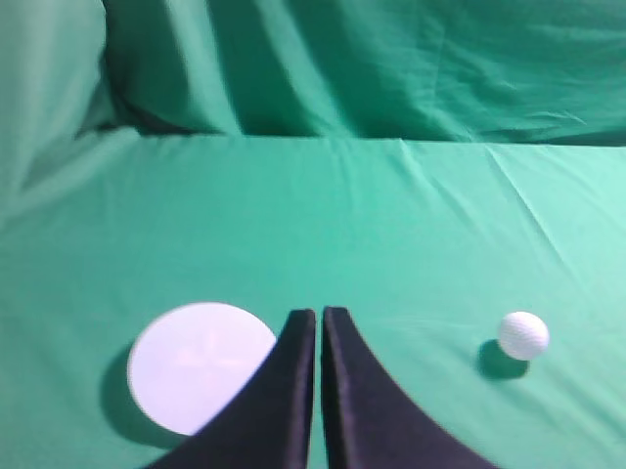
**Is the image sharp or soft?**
Slightly soft and blurry

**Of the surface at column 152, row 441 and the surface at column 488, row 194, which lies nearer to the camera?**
surface at column 152, row 441

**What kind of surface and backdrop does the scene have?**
The scene has a flat green surface with draped green fabric behind it.

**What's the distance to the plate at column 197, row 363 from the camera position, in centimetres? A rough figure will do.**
38

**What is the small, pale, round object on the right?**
A white ball

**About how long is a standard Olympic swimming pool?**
50 metres

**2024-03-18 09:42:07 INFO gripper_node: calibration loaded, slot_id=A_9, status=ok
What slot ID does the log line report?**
The log line reports the slot ID as A_9.

